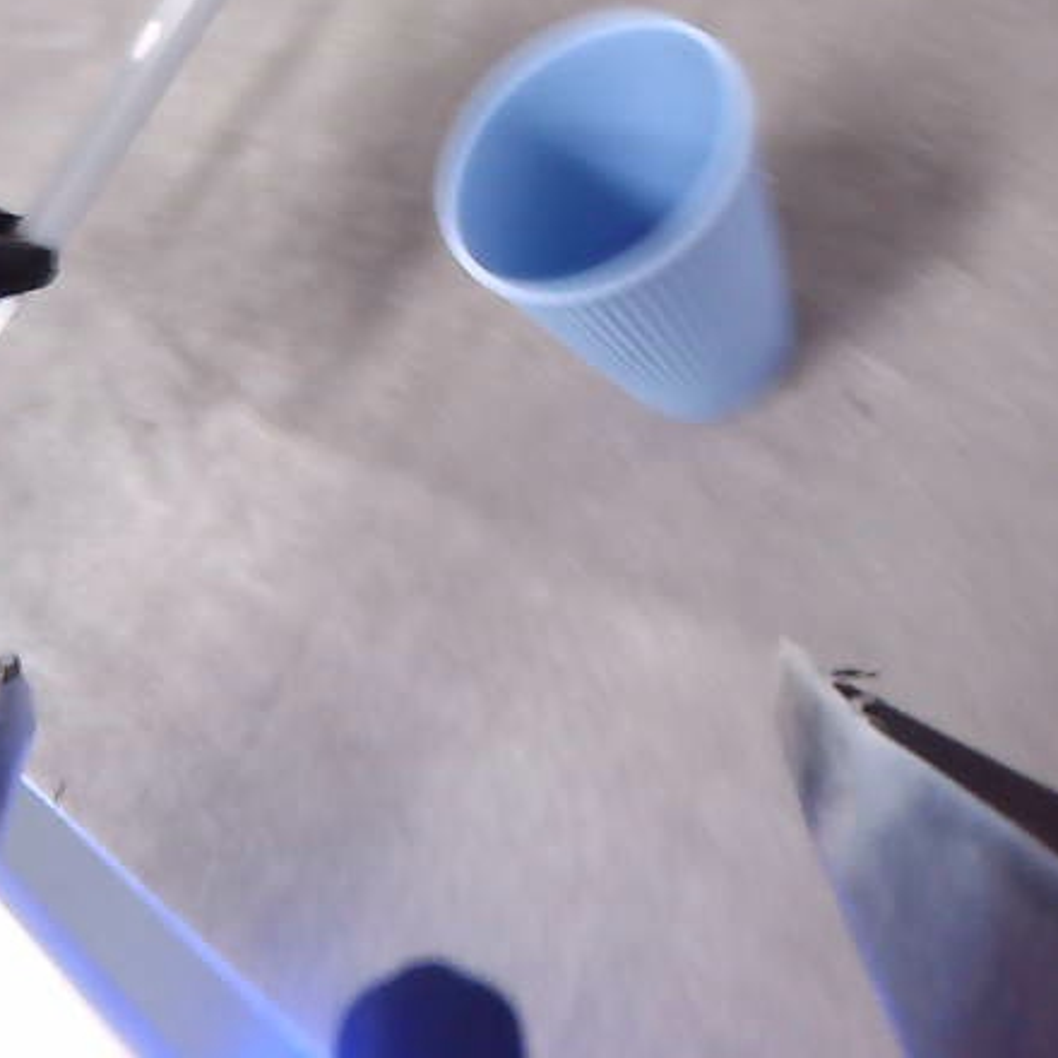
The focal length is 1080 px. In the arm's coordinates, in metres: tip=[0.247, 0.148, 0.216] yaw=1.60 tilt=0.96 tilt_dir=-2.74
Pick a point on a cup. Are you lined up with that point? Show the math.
Cup: at (623, 203)
Where the gripper would land, going straight down: (752, 903)
Gap right in the image ≈ 0.000 m
Gap up in the image ≈ 0.200 m
Image right, in the arm's axes = (cos(yaw), sin(yaw)) = (cos(1.60), sin(1.60)) = (-0.029, 1.000)
Image up, in the arm's axes = (-sin(yaw), cos(yaw)) = (-1.000, -0.029)
Move = gap right × image right + gap up × image up = 0.000 × (-0.029, 1.000) + 0.200 × (-1.000, -0.029) = (-0.200, -0.006) m
Target = tip + move = (0.247, 0.148) + (-0.200, -0.006) = (0.047, 0.142) m
Distance to move = √((-0.200)² + (-0.006)²) = 0.200 m
Lined up (within 0.02 m)? 0.200 ≥ 0.02, so no
